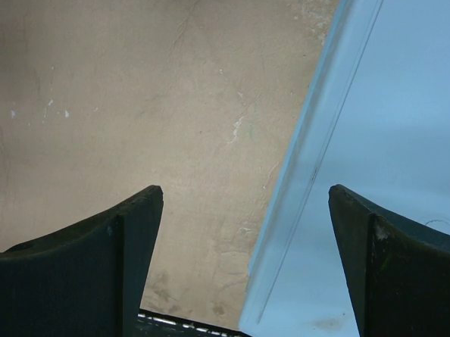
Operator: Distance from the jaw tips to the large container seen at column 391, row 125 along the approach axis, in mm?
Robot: Looks like 41 mm.
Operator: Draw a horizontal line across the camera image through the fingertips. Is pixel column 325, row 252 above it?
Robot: Nope.
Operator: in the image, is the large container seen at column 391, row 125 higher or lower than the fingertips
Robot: The large container seen at column 391, row 125 is higher in the image.
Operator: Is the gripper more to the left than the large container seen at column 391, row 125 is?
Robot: yep
